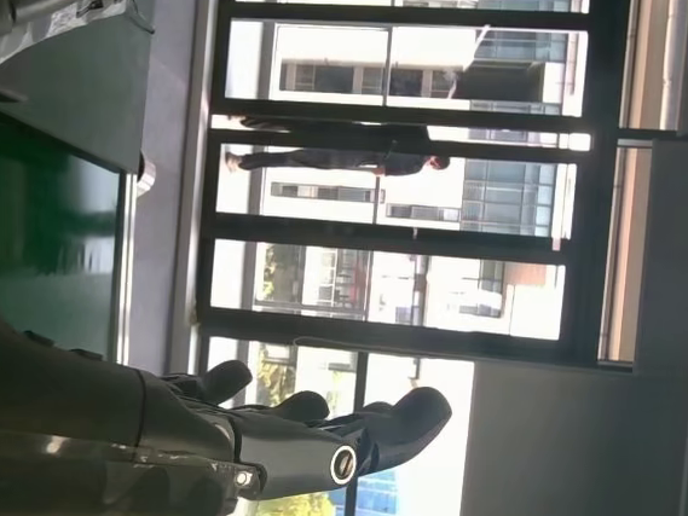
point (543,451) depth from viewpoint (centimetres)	259.4
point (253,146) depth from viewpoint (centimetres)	297.2
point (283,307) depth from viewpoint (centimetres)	289.6
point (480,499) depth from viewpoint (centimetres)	263.7
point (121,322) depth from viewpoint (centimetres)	75.7
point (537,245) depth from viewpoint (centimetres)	273.7
